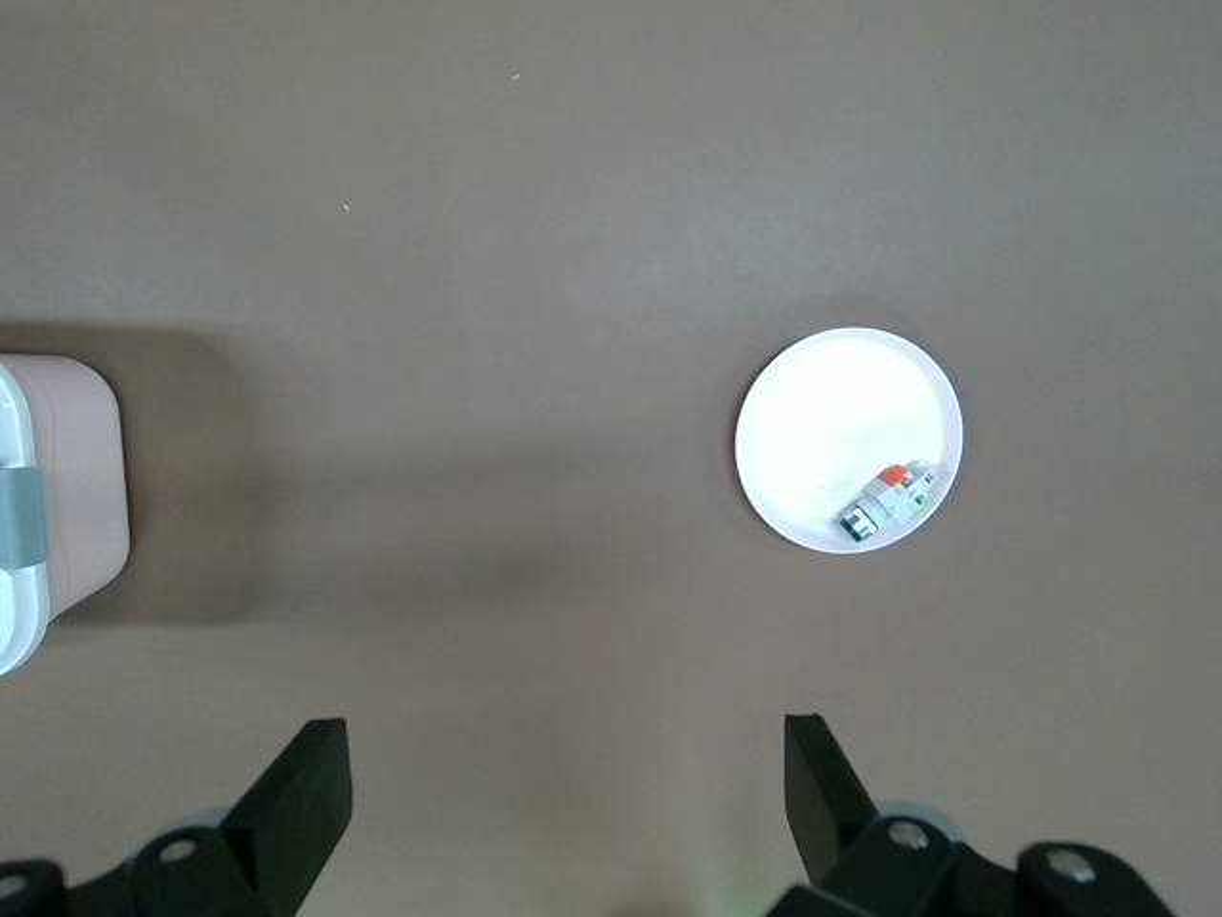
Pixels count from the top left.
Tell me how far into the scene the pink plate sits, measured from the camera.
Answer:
24.0 in
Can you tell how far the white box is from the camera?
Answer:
18.7 in
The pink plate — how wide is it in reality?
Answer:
7.4 in
